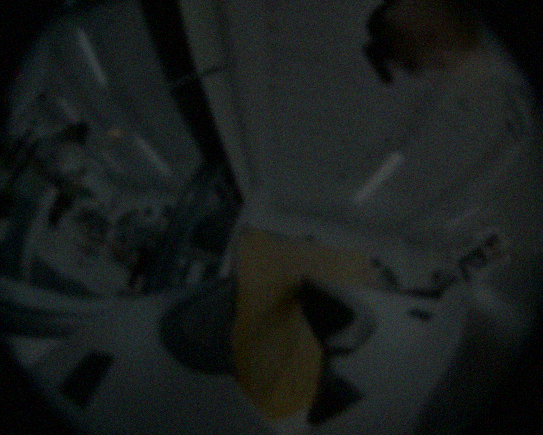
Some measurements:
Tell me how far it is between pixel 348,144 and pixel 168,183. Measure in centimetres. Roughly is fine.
approx. 531 cm
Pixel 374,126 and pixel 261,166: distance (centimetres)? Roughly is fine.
approx. 174 cm
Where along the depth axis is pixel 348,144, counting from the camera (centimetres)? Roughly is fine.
approx. 158 cm
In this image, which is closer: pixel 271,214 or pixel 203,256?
pixel 203,256
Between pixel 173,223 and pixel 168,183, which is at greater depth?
pixel 168,183
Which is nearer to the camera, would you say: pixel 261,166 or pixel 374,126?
pixel 374,126
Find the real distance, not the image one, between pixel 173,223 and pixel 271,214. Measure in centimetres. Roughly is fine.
approx. 243 cm
